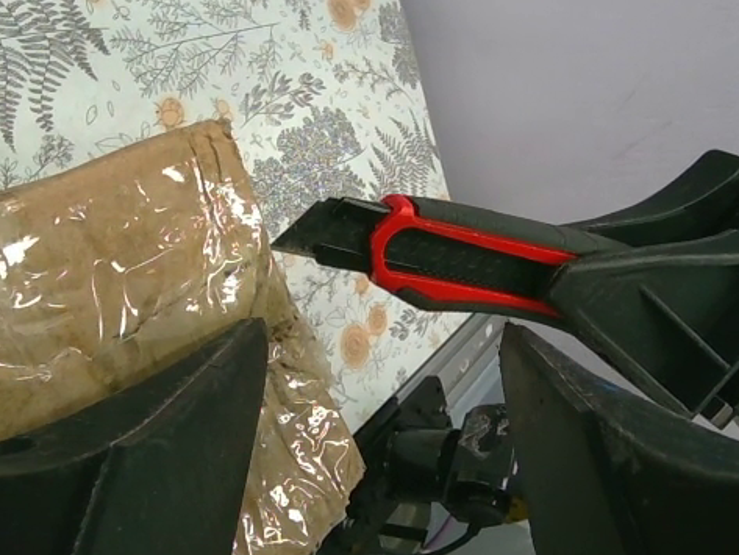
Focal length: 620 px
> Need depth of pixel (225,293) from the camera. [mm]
~141mm.
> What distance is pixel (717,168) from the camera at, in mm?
~245mm.
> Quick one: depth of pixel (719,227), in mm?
~244mm.
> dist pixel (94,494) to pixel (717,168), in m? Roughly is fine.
~0.26m.
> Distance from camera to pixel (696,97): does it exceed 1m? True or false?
False.
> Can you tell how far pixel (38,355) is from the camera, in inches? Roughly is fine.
~4in.
